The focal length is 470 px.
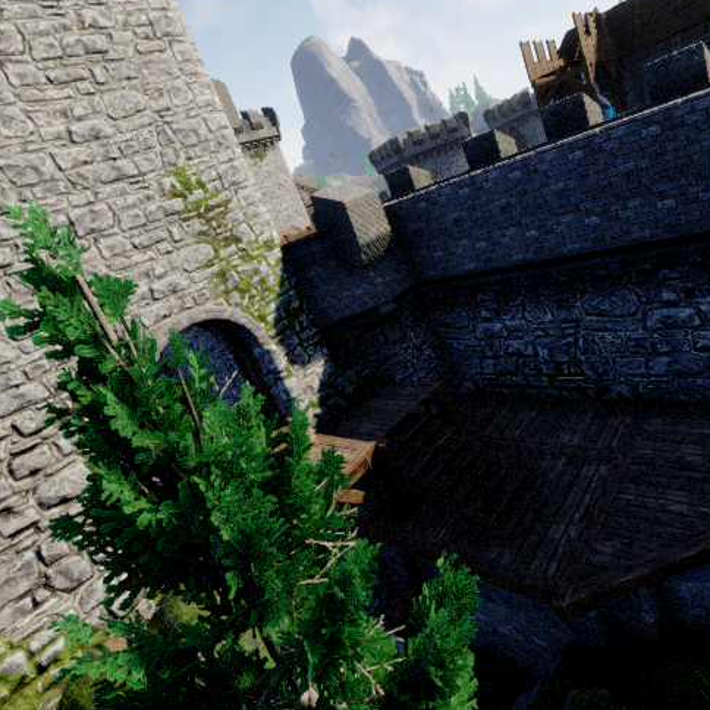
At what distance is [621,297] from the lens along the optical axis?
430 inches

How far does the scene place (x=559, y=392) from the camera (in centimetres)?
1355

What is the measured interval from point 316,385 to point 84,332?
10.8 metres

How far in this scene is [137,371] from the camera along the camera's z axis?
9.81 feet

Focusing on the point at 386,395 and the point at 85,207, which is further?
the point at 386,395

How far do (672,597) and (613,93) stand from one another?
28.7 metres

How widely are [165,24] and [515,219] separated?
9.64 metres

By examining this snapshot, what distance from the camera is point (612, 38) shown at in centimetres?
2588

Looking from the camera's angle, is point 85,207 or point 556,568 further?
point 85,207

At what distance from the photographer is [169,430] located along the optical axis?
11.0 feet

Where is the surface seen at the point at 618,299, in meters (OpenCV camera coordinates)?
(6.55, -1.39, 11.01)

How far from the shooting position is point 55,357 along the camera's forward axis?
9.67 ft

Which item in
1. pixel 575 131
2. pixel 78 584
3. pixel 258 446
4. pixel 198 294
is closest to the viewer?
pixel 258 446

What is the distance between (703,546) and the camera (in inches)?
307

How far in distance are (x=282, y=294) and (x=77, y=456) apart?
587 centimetres

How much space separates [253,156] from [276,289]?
4117 centimetres

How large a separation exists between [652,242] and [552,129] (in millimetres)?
6123

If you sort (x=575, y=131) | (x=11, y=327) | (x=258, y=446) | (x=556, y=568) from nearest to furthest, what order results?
(x=11, y=327) < (x=258, y=446) < (x=556, y=568) < (x=575, y=131)

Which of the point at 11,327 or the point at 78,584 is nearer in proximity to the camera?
the point at 11,327

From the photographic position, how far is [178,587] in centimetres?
396

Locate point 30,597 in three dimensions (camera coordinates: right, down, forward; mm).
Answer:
(-5541, 4120, 9052)

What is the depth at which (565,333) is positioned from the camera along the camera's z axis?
40.9ft

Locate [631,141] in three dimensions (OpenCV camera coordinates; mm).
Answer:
(5636, -4359, 8749)
